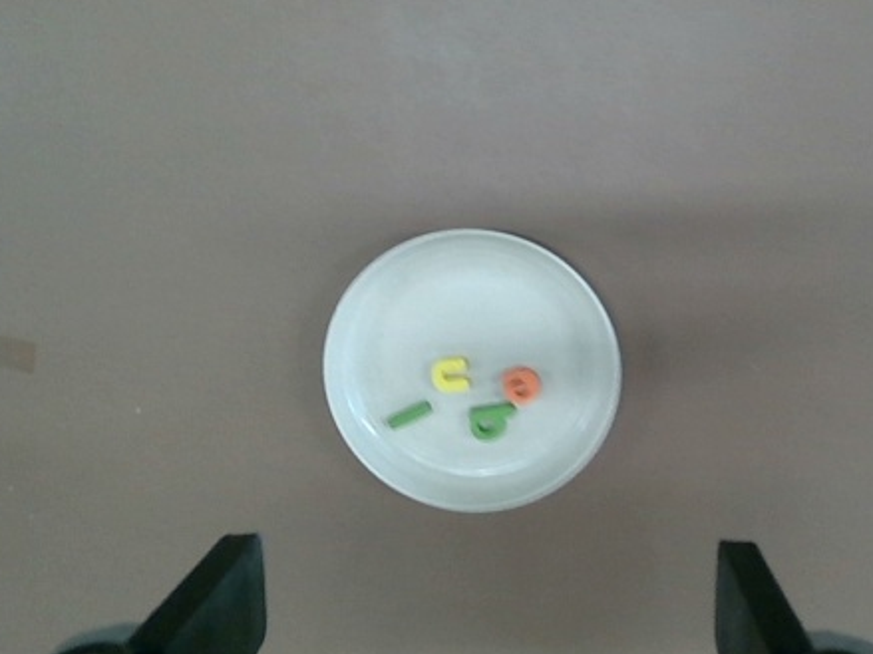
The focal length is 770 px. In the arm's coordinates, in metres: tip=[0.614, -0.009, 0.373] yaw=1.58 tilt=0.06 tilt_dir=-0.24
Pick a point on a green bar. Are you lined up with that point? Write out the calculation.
Green bar: at (420, 410)
Going straight down, the gripper lands at: (534, 272)
Offset right in the image ≈ -0.081 m
Offset up in the image ≈ -0.097 m
Image right, in the arm's axes = (cos(yaw), sin(yaw)) = (cos(1.58), sin(1.58)) = (-0.009, 1.000)
Image up, in the arm's axes = (-sin(yaw), cos(yaw)) = (-1.000, -0.009)
Move = offset right · image right + offset up · image up = -0.081 · (-0.009, 1.000) + (-0.097) · (-1.000, -0.009) = (0.098, -0.080) m
New position = tip + move = (0.614, -0.009) + (0.098, -0.080) = (0.712, -0.089) m
Distance to move = √(0.098² + (-0.080)²) = 0.127 m
Lined up (within 0.02 m)? 0.127 ≥ 0.02, so no
